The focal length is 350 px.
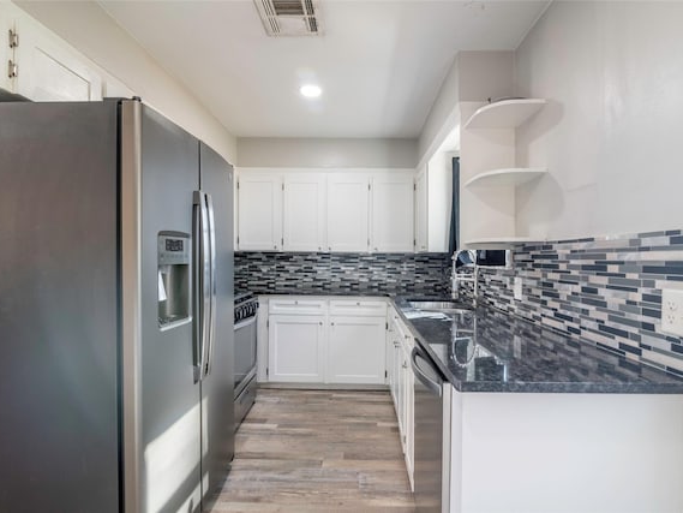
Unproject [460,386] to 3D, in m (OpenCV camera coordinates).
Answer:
(0.33, 0.36, 0.97)

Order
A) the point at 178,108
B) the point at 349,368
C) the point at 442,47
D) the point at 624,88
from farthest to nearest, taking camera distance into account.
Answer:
the point at 349,368
the point at 178,108
the point at 442,47
the point at 624,88

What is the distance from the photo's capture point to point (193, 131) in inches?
110

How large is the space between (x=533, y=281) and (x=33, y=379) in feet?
6.98

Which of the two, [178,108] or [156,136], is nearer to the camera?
[156,136]

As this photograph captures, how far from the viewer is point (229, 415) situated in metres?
2.06

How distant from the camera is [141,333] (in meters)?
1.24

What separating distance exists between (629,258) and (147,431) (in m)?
1.76

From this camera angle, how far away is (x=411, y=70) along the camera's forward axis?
2309 millimetres

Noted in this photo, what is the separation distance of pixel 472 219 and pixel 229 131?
104 inches

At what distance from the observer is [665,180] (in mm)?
985

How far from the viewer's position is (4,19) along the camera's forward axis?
52.2 inches

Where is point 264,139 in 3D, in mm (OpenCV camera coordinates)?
(-803, -1232, 3778)

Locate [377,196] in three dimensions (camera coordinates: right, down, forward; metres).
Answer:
(0.38, -0.62, 3.61)

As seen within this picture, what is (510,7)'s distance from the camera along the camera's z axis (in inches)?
66.4

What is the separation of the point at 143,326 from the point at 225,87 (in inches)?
80.0

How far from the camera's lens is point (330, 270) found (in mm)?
3847

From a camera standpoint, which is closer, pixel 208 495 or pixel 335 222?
pixel 208 495

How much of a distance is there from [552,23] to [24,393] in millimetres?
2620

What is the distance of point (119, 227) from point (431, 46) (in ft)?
6.15

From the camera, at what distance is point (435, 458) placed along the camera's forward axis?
124cm

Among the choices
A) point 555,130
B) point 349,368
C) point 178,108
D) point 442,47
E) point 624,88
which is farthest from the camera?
point 349,368

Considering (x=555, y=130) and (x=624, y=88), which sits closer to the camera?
(x=624, y=88)
